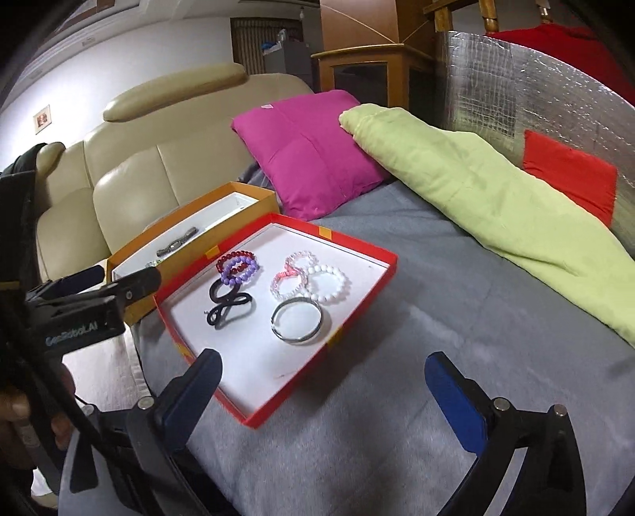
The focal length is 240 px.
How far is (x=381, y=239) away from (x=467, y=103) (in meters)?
0.817

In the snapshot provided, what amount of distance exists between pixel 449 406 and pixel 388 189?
1.586ft

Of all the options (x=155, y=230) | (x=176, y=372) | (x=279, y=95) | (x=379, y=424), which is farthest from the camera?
(x=279, y=95)

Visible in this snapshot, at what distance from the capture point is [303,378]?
226 mm

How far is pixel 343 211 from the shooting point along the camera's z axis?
47.1cm

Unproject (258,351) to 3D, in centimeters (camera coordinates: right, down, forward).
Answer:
(-7.1, 8.0, 25.8)

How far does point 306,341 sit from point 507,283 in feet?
1.031

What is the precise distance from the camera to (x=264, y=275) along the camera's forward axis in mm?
351

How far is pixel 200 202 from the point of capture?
1.655 feet

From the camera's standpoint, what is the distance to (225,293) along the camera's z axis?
332mm

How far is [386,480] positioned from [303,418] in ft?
0.328

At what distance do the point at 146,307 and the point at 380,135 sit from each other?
1.721 ft

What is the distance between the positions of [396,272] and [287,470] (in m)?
0.285

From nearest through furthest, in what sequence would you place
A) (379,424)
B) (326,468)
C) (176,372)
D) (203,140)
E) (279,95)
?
(326,468)
(379,424)
(176,372)
(203,140)
(279,95)

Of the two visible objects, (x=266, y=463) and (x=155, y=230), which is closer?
(x=266, y=463)

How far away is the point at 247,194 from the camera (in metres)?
0.509

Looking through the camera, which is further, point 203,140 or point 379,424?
point 203,140

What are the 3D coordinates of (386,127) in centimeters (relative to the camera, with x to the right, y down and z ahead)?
(12.6, -29.6, 39.6)

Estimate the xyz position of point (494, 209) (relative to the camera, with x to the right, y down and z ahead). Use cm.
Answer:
(29.8, -12.1, 33.1)

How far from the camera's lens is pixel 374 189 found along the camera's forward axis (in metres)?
0.501

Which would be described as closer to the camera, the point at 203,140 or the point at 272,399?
the point at 272,399

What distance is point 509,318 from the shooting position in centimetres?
25.7

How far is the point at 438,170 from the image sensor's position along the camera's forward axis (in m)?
0.367
